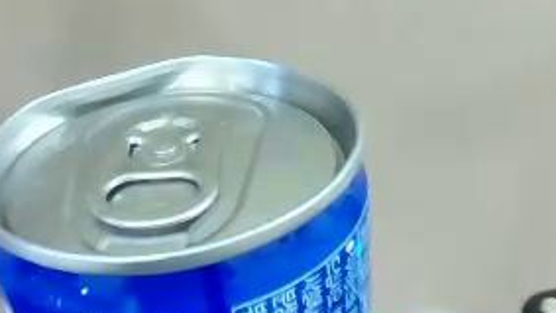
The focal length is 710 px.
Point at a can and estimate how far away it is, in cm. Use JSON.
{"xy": [175, 207], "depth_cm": 8.6}
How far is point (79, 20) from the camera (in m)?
0.38
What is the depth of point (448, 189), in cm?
41.6
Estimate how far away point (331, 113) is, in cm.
9.9
